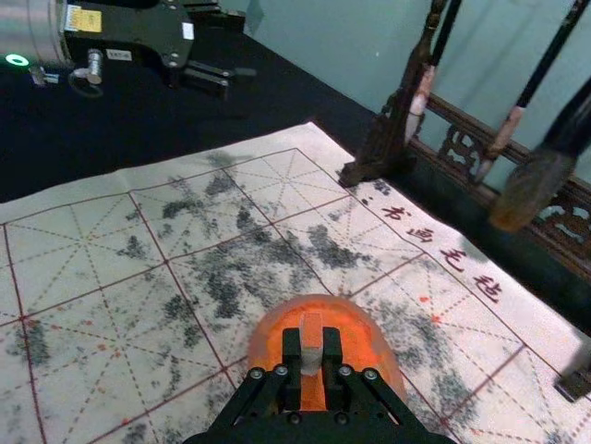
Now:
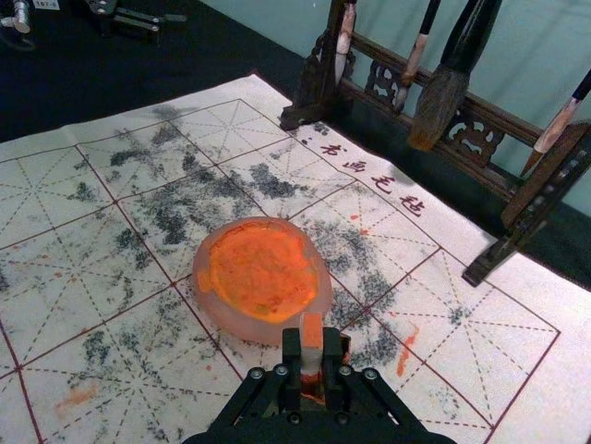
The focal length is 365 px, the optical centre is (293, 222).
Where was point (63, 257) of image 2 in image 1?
[108, 325]
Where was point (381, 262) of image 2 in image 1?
[458, 359]
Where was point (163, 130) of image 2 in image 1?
[218, 180]
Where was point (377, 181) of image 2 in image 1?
[446, 255]
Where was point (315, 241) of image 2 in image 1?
[381, 326]
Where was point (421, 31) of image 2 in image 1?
[517, 104]
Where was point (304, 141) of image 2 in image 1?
[364, 201]
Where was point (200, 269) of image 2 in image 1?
[256, 354]
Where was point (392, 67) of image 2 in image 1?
[476, 135]
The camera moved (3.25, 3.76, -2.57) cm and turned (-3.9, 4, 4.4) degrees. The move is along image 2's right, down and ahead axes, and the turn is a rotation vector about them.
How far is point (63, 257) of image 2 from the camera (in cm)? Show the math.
Match in image 1: (108, 325)
Lens distortion: small
Without the rotation = (108, 325) rotated by (3.9, -4, -4.4) degrees = (86, 317)
Shift in y = 317 - 257 = 60 px
Pixels from centre = 317 - 222 = 95 px
Depth = (focal length * move down - pixels from centre * move ahead) / shift = (365 * 3.76 - 95 * (-2.57)) / 60 = (1372.4 - (-244.15)) / 60 = 1616.55 / 60 = 26.9 cm
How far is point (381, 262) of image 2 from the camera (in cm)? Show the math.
Match in image 1: (458, 359)
Lens distortion: small
Without the rotation = (458, 359) rotated by (3.9, -4, -4.4) degrees = (434, 317)
Shift in y = 317 - 262 = 55 px
Pixels from centre = 317 - 222 = 95 px
Depth = (focal length * move down - pixels from centre * move ahead) / shift = (365 * 3.76 - 95 * (-2.57)) / 55 = (1372.4 - (-244.15)) / 55 = 1616.55 / 55 = 29.4 cm
